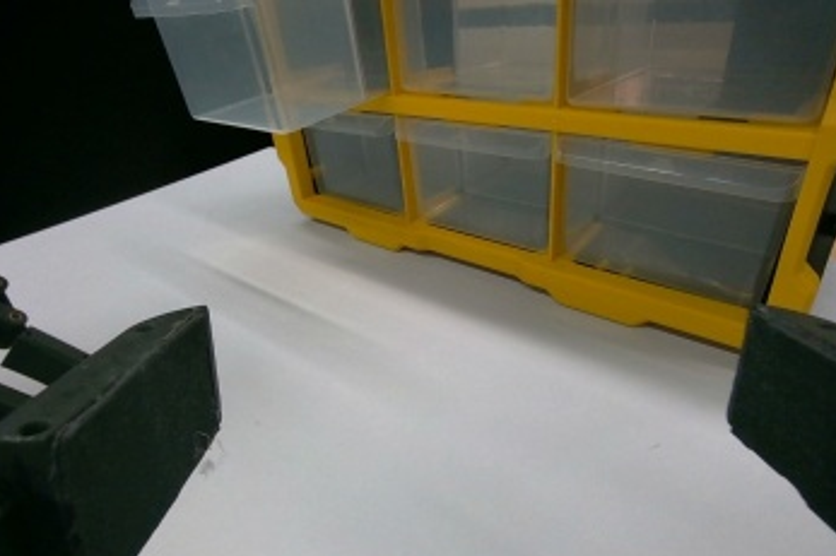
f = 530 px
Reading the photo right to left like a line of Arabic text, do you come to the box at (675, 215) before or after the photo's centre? Before
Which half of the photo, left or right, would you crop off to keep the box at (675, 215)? Left
